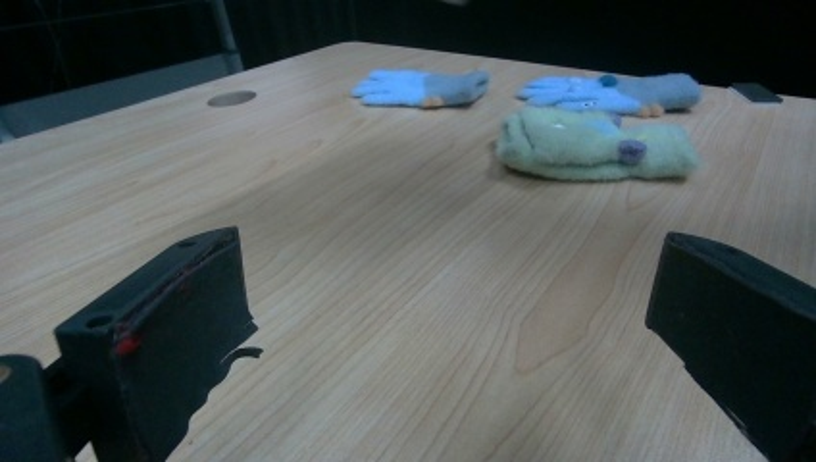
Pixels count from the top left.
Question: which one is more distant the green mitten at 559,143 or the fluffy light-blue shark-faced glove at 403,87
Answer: The fluffy light-blue shark-faced glove

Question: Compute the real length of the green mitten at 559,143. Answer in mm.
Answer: 115 mm

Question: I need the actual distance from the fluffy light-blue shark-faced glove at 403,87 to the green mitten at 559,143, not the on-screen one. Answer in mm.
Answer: 195 mm

